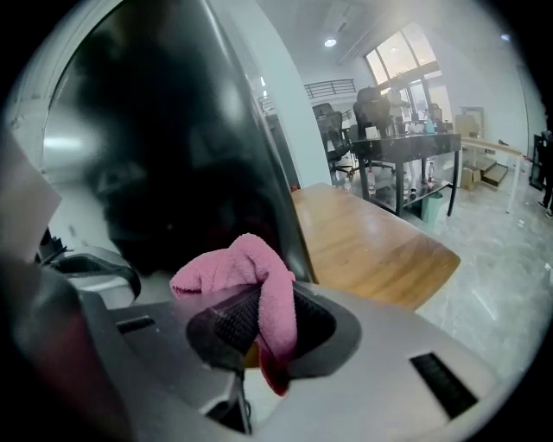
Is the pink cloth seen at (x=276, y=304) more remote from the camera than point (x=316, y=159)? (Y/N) N.
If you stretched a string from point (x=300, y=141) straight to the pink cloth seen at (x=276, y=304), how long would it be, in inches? About 36.6 in.
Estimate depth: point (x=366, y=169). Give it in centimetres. About 102.4 cm.
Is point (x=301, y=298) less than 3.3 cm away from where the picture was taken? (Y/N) N.
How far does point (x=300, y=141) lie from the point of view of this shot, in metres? About 0.792 m.
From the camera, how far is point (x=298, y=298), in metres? About 0.081 m.
